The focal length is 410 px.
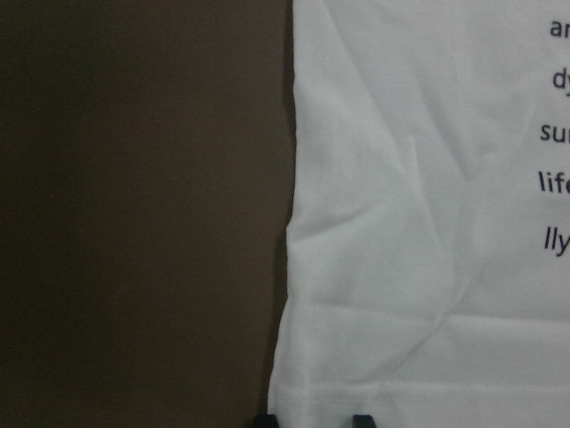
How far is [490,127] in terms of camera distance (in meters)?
0.166

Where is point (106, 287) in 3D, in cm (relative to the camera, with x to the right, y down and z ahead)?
(-6.5, 2.6, 15.0)

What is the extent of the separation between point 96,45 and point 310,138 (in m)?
0.087

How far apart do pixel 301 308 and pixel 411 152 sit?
0.242ft

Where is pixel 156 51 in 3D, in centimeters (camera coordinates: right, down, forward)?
(-4.9, -6.2, 15.7)

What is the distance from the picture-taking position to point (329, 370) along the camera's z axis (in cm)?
15.3

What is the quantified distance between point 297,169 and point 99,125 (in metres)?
0.075

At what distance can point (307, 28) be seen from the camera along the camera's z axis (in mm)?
162

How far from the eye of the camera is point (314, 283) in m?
0.153

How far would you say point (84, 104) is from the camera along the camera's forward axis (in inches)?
6.02

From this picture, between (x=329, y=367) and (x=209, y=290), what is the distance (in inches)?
2.07

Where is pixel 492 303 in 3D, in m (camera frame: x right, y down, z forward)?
(0.080, 0.034, 0.161)

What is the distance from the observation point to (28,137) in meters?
0.150

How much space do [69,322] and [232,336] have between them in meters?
0.059

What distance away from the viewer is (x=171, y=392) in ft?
0.492

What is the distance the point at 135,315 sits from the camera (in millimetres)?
150

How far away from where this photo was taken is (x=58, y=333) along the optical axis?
0.484 feet

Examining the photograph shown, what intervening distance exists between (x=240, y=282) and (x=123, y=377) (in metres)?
0.053
